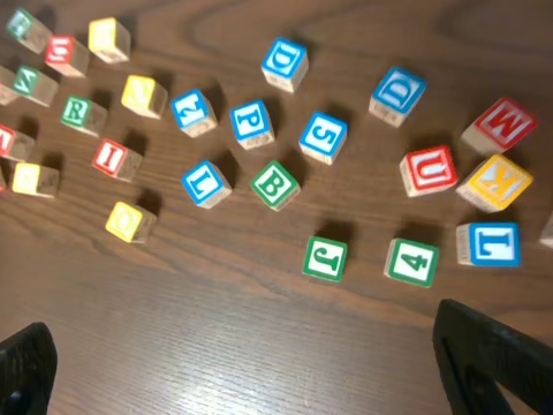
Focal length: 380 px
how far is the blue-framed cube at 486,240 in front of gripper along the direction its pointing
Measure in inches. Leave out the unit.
6.3
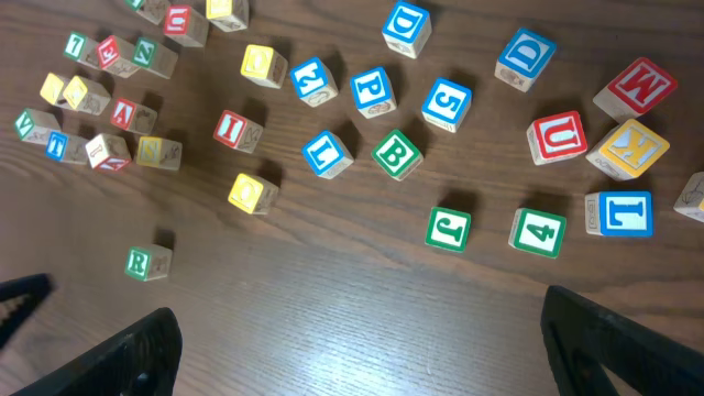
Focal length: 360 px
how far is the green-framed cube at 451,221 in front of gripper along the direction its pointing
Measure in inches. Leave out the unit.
6.7
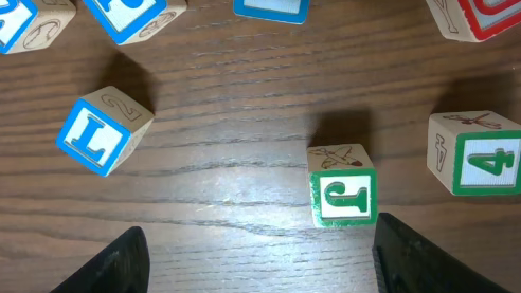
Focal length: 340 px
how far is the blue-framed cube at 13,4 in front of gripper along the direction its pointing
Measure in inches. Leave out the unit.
3.3
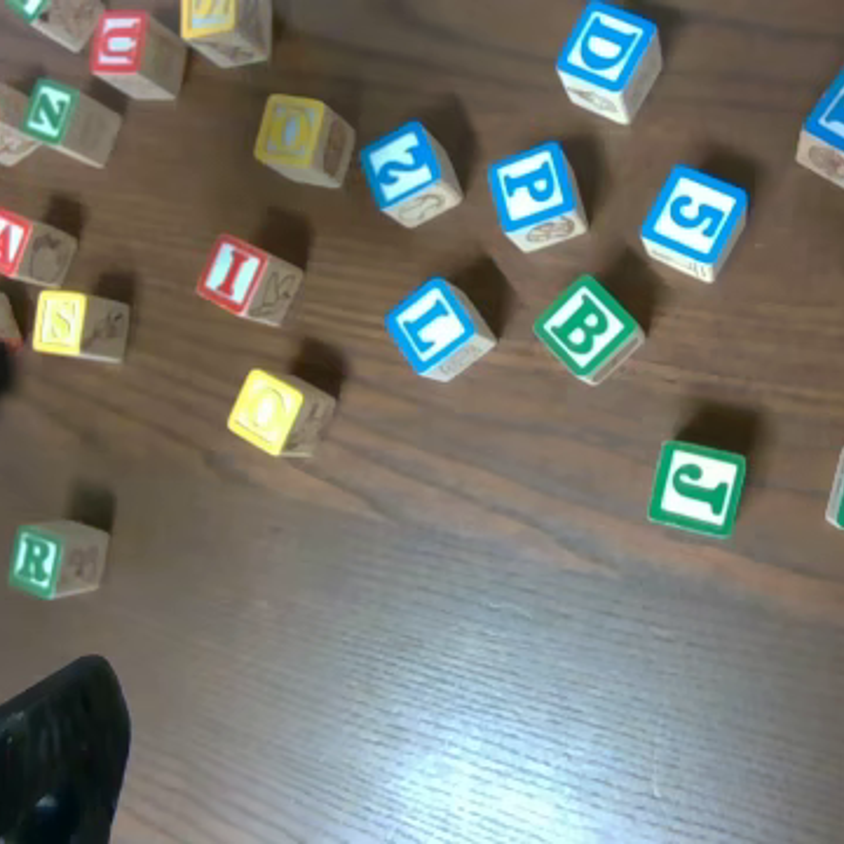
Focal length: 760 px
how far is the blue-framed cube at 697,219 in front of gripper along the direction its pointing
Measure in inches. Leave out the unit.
8.4
